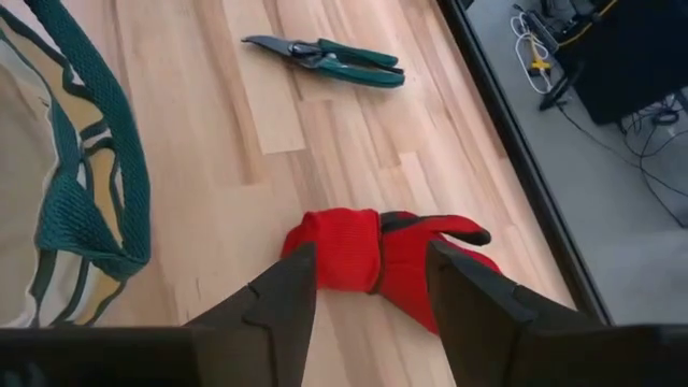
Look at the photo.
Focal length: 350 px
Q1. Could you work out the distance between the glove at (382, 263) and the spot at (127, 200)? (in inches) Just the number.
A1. 7.2

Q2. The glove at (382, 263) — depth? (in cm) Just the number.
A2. 26.7

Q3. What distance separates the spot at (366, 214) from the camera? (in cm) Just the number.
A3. 27.8

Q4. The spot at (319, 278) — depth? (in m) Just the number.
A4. 0.252

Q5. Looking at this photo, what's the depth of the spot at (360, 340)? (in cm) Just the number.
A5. 28.4

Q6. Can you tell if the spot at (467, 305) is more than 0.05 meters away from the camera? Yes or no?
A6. Yes

